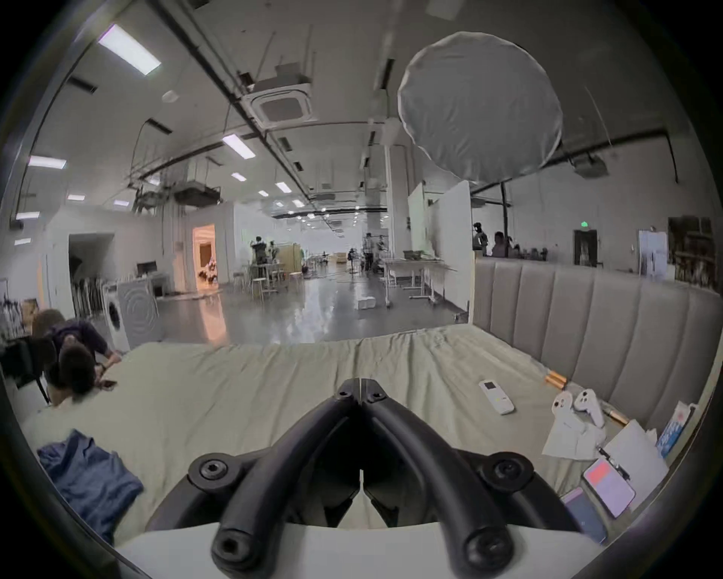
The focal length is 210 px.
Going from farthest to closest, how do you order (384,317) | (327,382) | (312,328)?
(384,317) > (312,328) > (327,382)

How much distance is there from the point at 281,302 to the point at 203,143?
188.66 inches

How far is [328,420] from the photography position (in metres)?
0.074

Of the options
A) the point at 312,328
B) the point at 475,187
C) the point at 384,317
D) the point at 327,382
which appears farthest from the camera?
the point at 475,187

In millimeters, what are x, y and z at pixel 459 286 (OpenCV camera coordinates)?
(1387, -50, 2822)

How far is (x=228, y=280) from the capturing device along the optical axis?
247.19 inches

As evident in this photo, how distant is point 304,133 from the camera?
5.332 m

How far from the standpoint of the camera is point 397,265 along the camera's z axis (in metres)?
3.357

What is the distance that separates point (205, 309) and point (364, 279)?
4301 mm

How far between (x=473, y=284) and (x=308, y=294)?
4243 millimetres

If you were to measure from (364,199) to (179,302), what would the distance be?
6839mm

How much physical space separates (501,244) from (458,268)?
149.4cm

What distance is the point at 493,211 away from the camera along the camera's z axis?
757.2 cm

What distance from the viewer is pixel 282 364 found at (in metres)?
0.749

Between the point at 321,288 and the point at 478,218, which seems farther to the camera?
the point at 478,218

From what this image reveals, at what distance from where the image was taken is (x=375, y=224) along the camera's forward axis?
23.343ft

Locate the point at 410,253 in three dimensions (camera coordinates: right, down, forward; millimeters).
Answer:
(860, -644, 3697)

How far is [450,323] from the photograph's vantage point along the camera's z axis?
243.6cm

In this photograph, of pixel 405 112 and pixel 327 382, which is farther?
pixel 405 112

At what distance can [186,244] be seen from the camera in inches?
229.35

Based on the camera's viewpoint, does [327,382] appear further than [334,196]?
No

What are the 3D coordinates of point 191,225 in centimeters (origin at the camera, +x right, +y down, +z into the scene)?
(-606.1, -227.0, 581.1)

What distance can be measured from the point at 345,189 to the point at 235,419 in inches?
312.20
